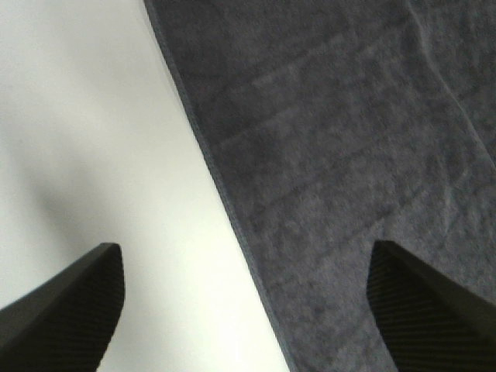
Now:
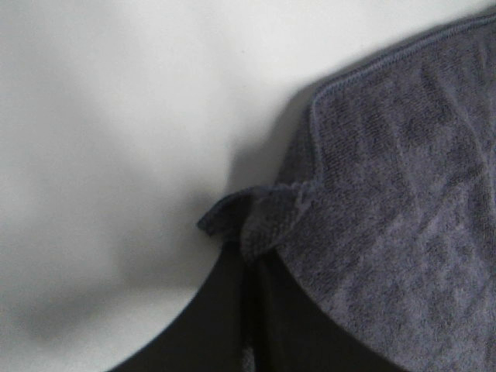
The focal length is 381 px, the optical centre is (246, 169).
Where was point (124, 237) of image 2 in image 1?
out of view
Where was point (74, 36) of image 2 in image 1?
out of view
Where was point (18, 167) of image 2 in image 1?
out of view
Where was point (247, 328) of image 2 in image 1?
on the gripper
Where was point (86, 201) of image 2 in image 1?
out of view
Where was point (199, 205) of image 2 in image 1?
out of view
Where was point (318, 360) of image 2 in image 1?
on the gripper
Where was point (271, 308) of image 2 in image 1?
on the gripper
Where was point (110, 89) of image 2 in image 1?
out of view
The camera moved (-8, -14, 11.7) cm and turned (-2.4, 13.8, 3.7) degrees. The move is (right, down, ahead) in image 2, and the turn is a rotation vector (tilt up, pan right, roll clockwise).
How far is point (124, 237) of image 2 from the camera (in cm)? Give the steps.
Match in image 1: out of view, so can't triangulate
Estimated depth ≈ 10.9 cm
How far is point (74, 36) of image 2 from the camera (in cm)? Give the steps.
Match in image 1: out of view, so can't triangulate
Estimated depth ≈ 9.8 cm
